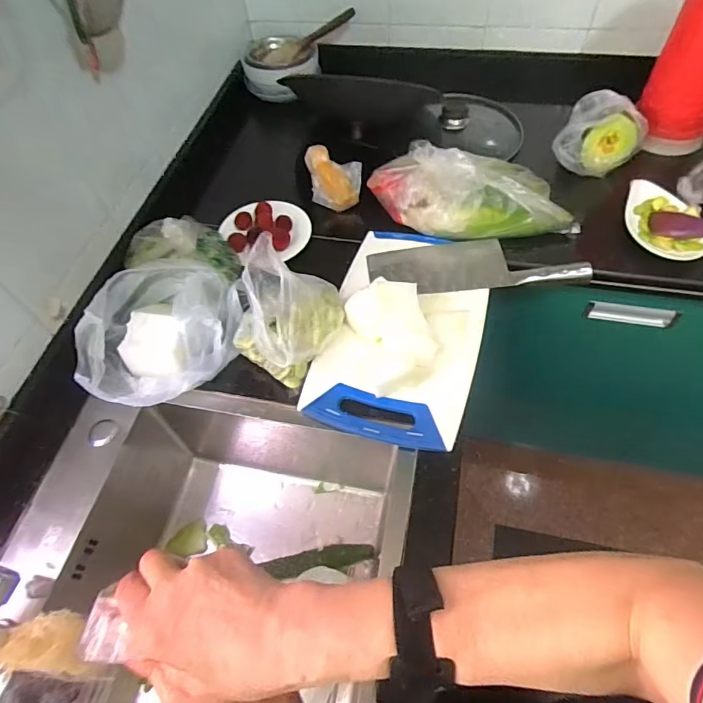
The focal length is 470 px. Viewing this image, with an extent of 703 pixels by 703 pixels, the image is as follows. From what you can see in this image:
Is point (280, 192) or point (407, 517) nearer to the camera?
point (407, 517)

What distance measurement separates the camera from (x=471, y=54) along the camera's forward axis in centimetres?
100.3

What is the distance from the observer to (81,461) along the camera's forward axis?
606 mm

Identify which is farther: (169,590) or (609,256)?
(609,256)

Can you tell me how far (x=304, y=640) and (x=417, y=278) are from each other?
537 mm

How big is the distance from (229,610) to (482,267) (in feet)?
1.899

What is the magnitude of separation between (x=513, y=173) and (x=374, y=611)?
69.0 cm

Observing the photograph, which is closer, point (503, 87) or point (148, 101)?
point (148, 101)

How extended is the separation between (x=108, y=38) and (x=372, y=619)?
806 mm

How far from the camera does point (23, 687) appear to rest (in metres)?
0.461

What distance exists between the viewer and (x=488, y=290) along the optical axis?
2.252 feet

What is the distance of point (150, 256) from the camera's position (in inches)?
30.50

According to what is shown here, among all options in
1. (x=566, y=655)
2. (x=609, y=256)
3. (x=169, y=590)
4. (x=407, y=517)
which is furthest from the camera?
(x=609, y=256)

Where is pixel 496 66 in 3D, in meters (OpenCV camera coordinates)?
(0.314, -0.616, 1.014)

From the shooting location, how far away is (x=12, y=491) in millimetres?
577

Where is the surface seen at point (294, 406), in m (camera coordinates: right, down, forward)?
(-0.075, 0.073, 0.617)

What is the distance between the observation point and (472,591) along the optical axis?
266 millimetres

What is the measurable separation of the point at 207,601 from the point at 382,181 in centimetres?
63.0

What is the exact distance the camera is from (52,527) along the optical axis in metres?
0.563

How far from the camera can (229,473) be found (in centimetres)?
76.7

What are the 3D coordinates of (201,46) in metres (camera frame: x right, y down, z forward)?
(-0.287, -0.585, 0.898)

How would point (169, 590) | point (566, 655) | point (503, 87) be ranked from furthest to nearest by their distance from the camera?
point (503, 87) → point (169, 590) → point (566, 655)

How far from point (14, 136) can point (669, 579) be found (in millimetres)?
762
